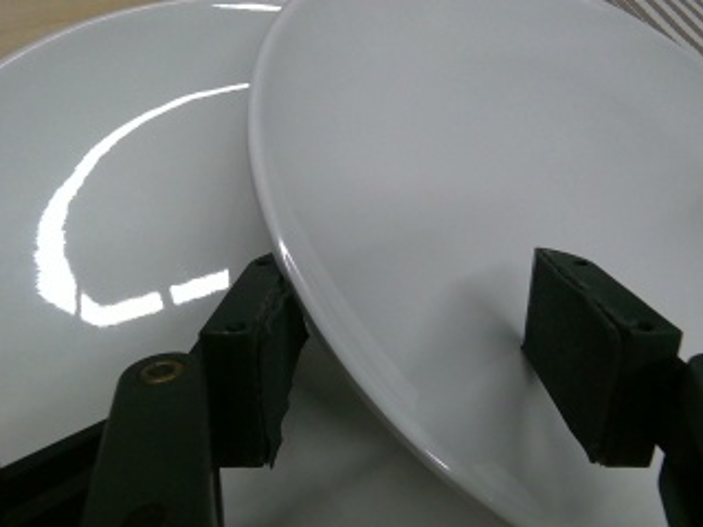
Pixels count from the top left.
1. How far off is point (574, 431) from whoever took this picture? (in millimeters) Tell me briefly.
The estimated depth of point (574, 431) from the camera is 75 mm.
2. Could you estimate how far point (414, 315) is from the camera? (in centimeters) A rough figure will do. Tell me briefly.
The distance from the camera to point (414, 315) is 9 cm.
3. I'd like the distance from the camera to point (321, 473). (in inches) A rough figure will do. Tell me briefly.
From the lens, point (321, 473) is about 4 in away.
